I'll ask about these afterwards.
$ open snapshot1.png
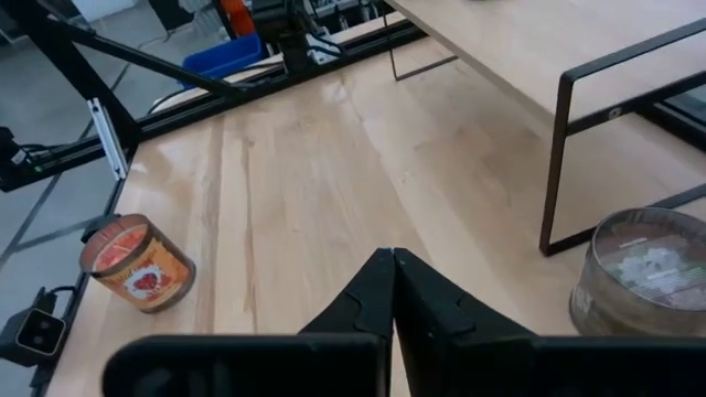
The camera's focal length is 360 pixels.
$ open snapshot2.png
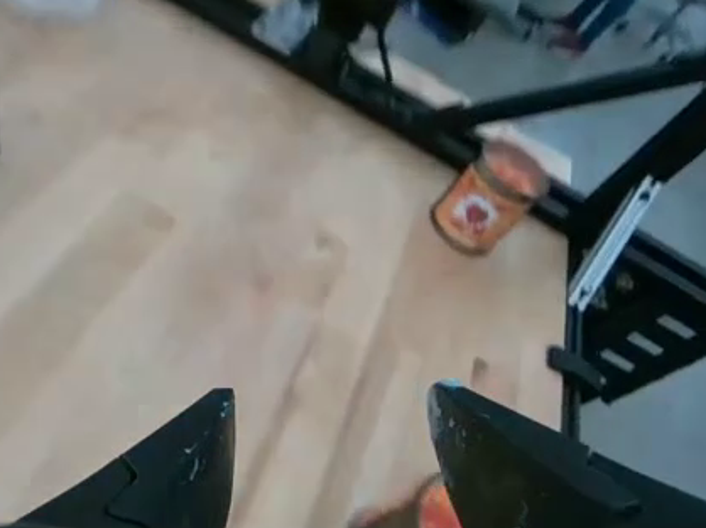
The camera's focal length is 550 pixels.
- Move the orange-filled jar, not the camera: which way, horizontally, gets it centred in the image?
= left
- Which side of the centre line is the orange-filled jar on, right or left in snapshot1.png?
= left
